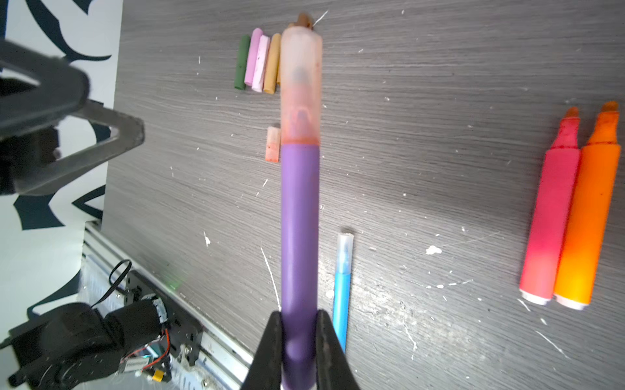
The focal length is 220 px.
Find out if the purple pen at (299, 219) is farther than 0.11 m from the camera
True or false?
false
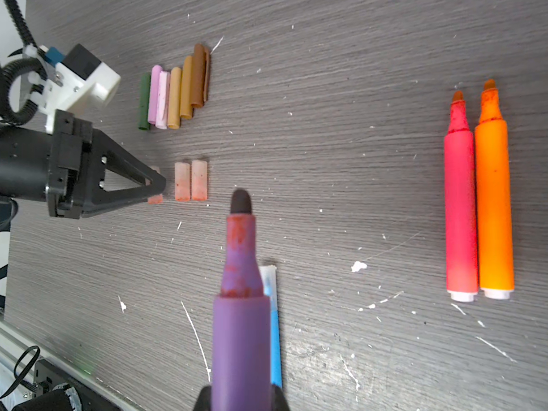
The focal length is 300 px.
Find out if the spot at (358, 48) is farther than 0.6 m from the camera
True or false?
false
